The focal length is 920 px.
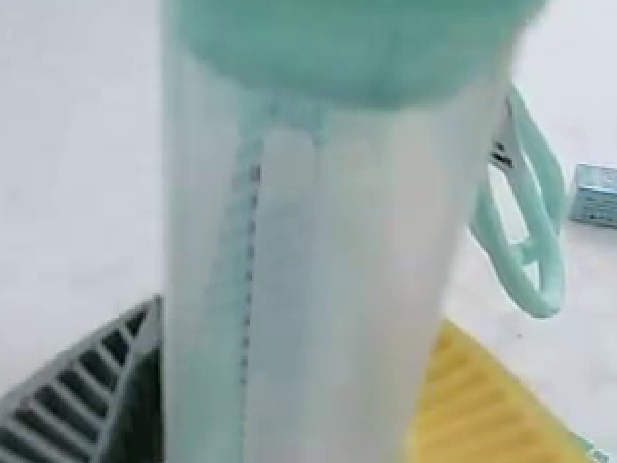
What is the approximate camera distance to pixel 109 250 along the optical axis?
1.048ft

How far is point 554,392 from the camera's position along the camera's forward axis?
0.282 m

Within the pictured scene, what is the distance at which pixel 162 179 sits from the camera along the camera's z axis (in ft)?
1.136

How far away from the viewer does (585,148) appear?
14.31 inches

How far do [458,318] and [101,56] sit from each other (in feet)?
0.660

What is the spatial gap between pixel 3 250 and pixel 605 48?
0.269m

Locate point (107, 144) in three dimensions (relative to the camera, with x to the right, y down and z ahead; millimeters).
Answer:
(-80, -34, 361)

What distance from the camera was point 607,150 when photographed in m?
0.363

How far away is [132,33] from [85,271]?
14.7 centimetres

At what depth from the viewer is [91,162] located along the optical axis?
352mm

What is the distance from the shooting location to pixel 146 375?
121mm

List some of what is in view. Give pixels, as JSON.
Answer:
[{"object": "pouch", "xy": [318, 177]}]

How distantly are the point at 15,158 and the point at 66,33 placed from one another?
0.088 metres

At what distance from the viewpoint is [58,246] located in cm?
32.0

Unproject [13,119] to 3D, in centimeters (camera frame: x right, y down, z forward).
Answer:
(-12.1, -4.5, 36.9)
